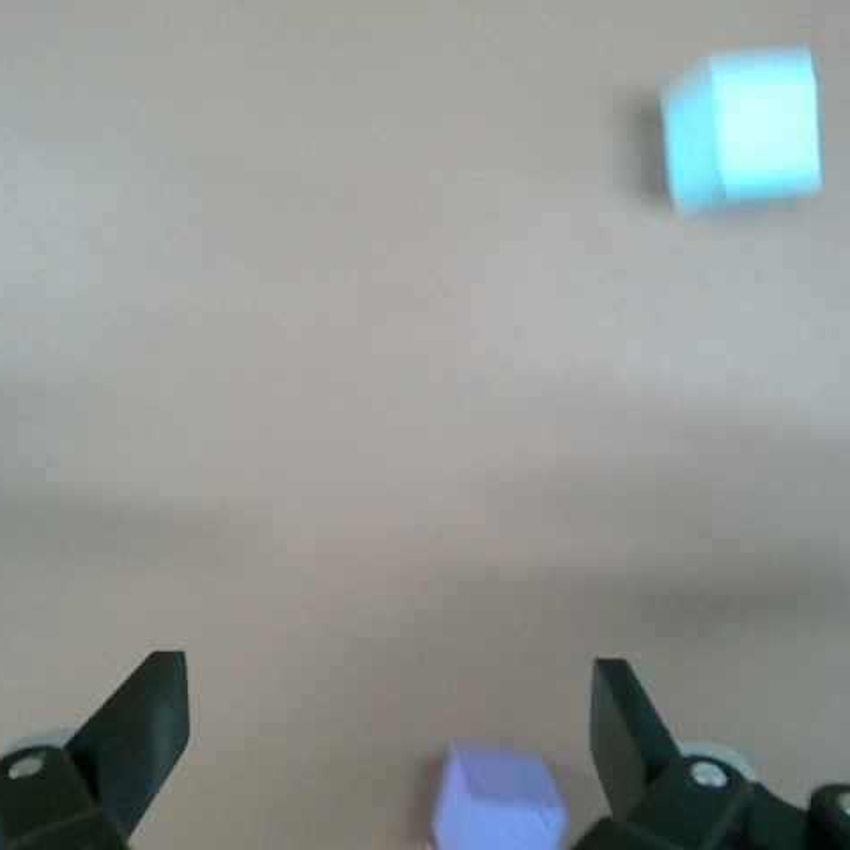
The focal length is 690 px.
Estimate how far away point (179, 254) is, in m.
0.393
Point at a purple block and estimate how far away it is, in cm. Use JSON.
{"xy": [496, 801], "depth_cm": 40.2}
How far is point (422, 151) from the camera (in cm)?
40.6
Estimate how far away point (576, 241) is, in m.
0.425
